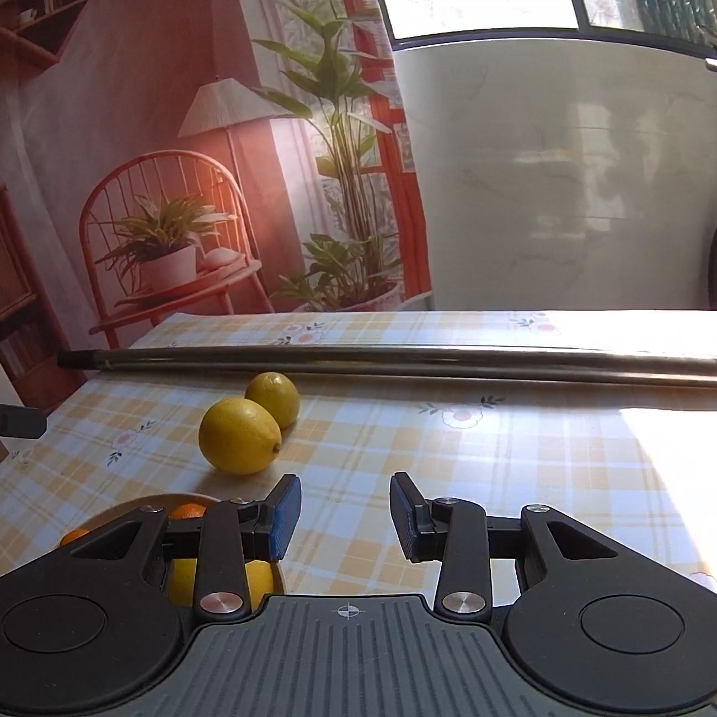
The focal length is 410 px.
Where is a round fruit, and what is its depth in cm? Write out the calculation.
Location: (238, 437)
Endpoints: (201, 421), (278, 452)
Apparent size = √((278 − 201)² + (452 − 421)²) = 83 px
True size ≈ 6.0 cm
Depth = focal length × true size ÷ apparent size = 410 × 6.0 ÷ 83 = 29.6 cm
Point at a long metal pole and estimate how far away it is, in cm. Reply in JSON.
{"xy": [434, 362], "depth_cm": 34.1}
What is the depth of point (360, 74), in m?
0.855
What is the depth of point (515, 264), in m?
1.268
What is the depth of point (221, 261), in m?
0.945
